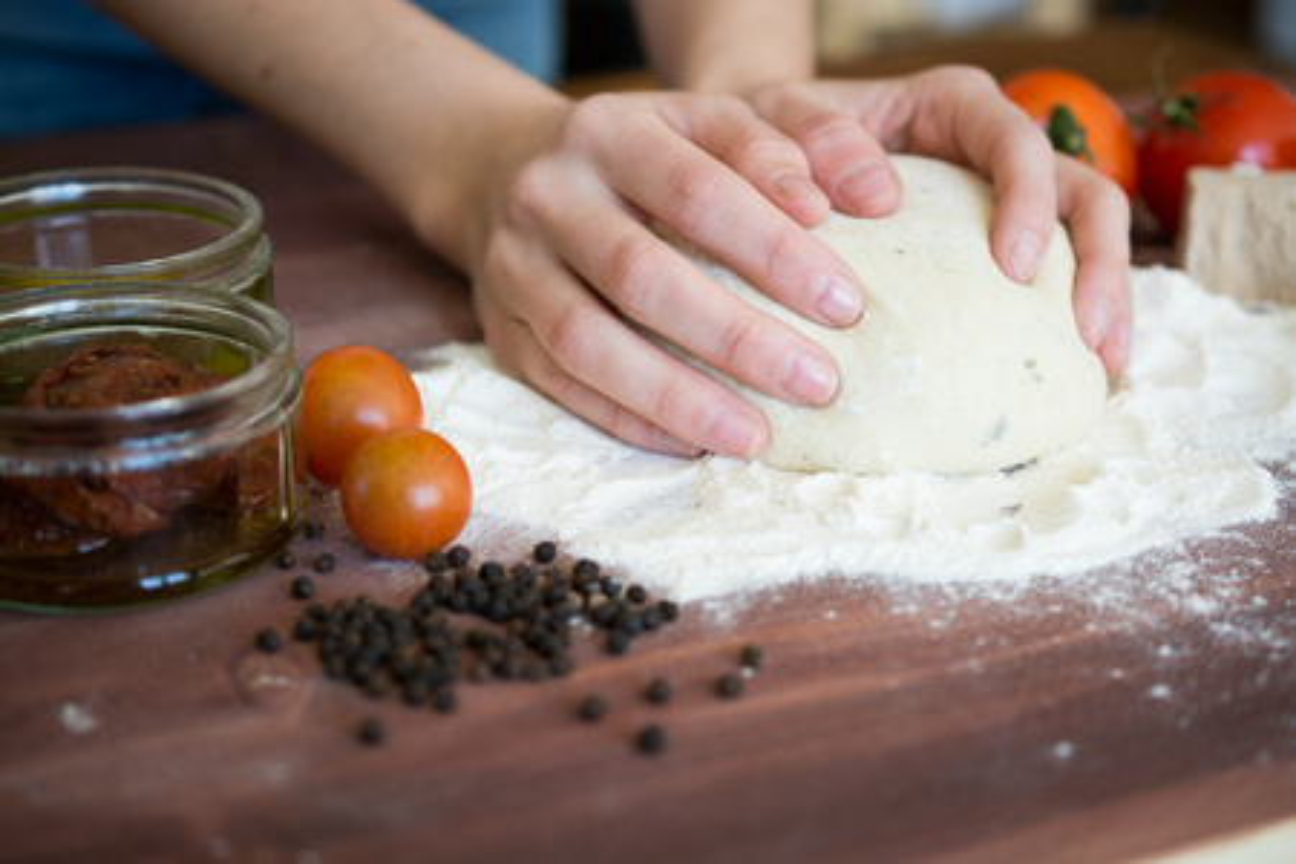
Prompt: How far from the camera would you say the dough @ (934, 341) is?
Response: 61.4cm

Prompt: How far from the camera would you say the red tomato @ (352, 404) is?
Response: 60.4cm

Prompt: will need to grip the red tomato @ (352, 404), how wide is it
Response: 3.0cm

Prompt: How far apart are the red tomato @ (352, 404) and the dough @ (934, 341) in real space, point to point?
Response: 17.8cm

